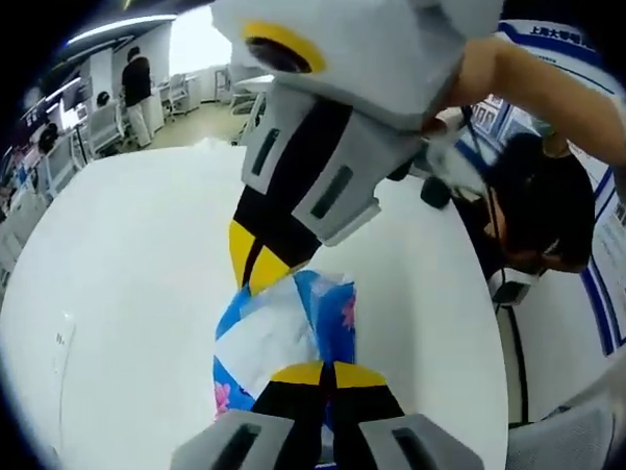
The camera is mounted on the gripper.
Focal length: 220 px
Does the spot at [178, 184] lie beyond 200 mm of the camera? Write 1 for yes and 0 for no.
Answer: 1
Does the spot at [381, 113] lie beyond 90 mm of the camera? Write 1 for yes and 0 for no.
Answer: 0
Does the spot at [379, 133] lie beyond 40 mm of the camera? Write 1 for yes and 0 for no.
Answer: 1
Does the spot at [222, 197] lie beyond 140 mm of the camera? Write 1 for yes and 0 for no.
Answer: 1
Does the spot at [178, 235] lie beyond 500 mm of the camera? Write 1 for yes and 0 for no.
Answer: 0
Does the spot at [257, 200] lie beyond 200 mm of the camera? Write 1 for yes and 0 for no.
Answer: 0
